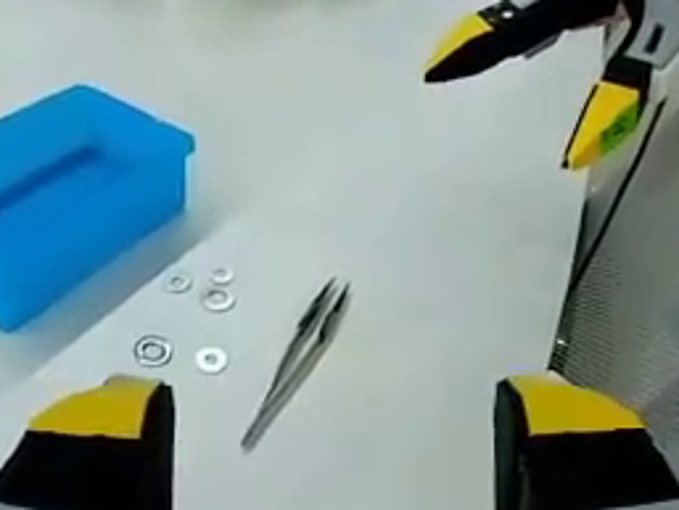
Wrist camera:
Prompt: How much greater is the camera distance to the surface at (202, 72) than to the surface at (233, 289)?
(1) 2 inches
(2) 8 inches
(3) 1 inch
(4) 4 inches
Response: 2

Prompt: between the surface at (487, 199) and the surface at (577, 72) which is further from camera
(1) the surface at (577, 72)
(2) the surface at (487, 199)
Response: 1

Prompt: Compare the surface at (281, 125) with the surface at (64, 114): which one is closer to the camera?
(1) the surface at (281, 125)
(2) the surface at (64, 114)
Response: 2

